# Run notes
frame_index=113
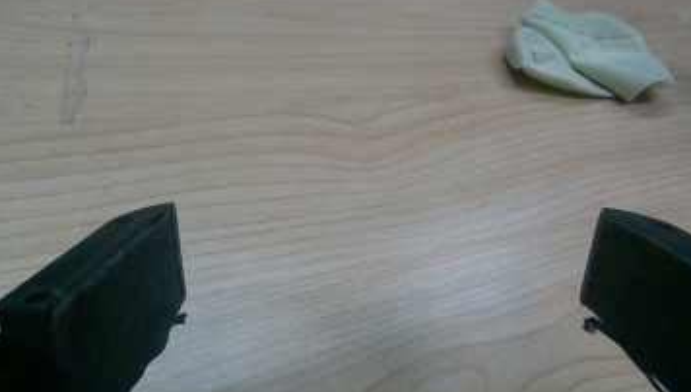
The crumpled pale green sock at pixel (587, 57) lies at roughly 26 centimeters from the camera.
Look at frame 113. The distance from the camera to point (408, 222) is 16 centimeters.
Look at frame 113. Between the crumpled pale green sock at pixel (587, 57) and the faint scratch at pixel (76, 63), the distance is 28 centimeters.
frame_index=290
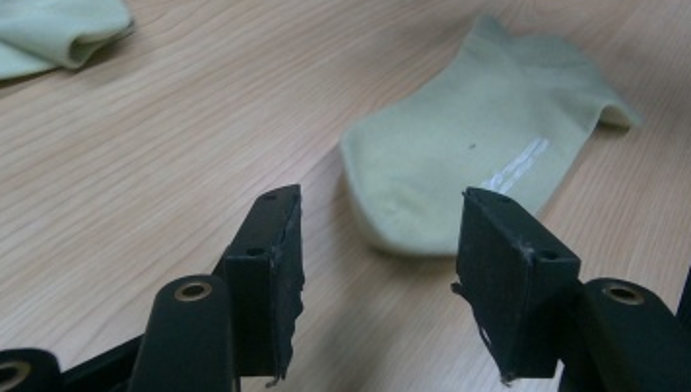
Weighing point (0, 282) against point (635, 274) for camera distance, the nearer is point (0, 282).
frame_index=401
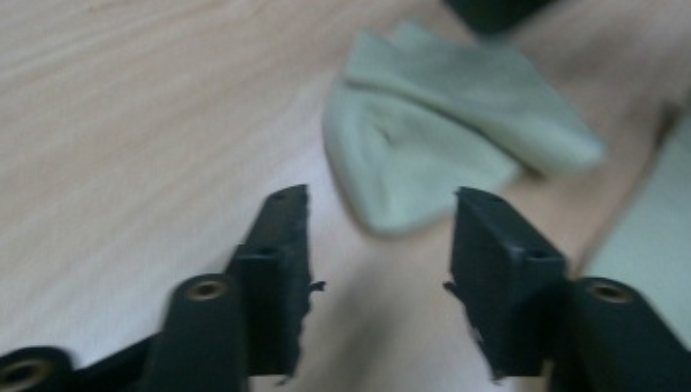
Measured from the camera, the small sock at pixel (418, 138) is 16 centimeters away.
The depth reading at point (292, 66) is 18 centimeters.
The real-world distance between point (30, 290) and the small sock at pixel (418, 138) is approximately 14 centimeters.
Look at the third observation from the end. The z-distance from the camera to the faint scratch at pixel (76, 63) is 20 centimeters.
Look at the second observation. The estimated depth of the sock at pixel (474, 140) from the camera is 19 centimeters.
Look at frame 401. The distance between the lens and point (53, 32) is 18 centimeters.
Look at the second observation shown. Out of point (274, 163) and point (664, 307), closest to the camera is point (664, 307).
